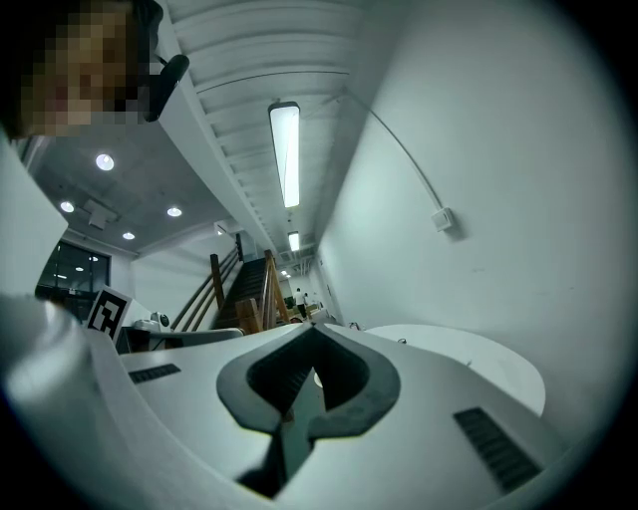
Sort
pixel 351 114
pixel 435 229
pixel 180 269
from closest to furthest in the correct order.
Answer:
pixel 435 229
pixel 351 114
pixel 180 269

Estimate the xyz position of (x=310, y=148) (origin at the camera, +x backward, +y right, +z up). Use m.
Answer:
(-1.470, -0.075, 1.141)

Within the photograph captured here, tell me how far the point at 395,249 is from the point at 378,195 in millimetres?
427

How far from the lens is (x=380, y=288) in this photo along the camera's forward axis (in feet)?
4.604

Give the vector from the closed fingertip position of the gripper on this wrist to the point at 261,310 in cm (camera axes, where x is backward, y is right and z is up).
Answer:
(-162.2, -68.2, -67.2)

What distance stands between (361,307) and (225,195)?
2.281 m

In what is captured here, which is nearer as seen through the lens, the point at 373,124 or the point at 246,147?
the point at 373,124

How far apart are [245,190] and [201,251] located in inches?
87.78

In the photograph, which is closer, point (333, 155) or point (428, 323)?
point (428, 323)

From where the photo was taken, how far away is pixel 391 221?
100.4 centimetres

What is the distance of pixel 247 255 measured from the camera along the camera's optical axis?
565.1cm

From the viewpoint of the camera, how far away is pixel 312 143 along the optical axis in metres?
1.411

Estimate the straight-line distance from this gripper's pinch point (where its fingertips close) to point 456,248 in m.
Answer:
0.815

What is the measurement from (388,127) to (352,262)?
154.3 cm

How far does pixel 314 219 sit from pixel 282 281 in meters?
3.152

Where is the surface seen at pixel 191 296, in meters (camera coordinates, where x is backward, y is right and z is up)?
(-2.207, -2.281, -0.811)

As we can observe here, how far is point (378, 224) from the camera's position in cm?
117.2

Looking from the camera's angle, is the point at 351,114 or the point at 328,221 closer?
the point at 351,114

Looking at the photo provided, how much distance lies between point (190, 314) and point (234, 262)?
275.3 centimetres

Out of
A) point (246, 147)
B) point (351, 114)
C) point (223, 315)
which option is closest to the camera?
point (351, 114)

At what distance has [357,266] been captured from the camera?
1824 millimetres

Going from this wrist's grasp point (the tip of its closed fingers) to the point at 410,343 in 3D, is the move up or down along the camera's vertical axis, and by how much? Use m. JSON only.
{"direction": "down", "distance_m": 0.481}

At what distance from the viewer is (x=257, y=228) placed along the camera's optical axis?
8.134 feet

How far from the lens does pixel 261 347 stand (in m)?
0.068

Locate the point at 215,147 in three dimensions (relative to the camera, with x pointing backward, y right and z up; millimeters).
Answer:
(-990, -871, 895)

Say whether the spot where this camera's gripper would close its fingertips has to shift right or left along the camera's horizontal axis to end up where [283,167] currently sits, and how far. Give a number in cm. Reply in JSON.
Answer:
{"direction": "left", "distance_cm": 28.3}

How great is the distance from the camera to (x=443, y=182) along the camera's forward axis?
537mm
